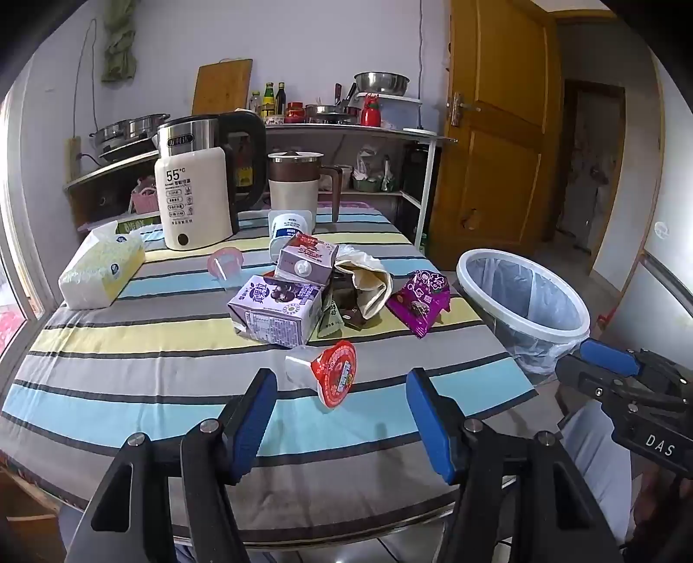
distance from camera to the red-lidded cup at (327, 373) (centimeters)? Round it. 16 centimetres
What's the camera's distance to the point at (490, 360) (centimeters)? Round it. 22 centimetres
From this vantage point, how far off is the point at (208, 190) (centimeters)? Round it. 35 centimetres
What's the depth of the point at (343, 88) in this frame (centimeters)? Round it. 107 centimetres
